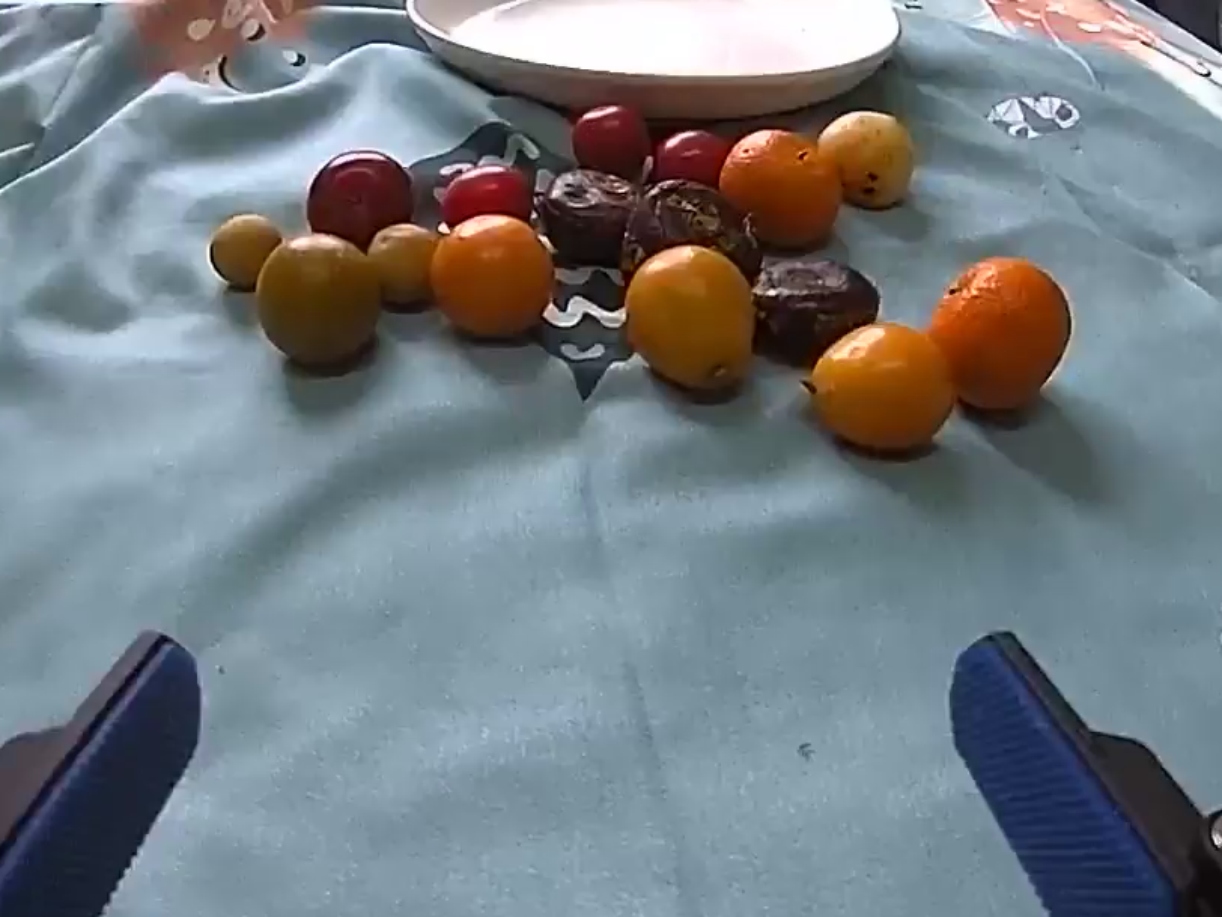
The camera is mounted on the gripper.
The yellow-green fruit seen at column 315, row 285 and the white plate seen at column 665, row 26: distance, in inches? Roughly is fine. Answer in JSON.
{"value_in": 12}
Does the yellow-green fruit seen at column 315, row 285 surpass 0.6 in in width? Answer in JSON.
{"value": true}
